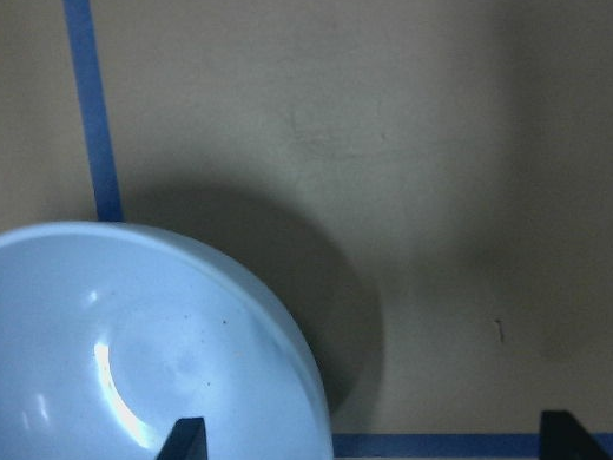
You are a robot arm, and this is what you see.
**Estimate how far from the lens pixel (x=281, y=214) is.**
7.7 inches.

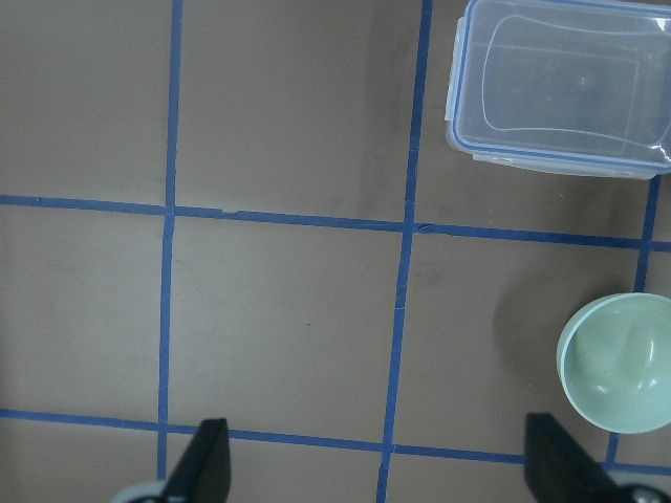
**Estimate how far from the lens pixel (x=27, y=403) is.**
21.1 inches.

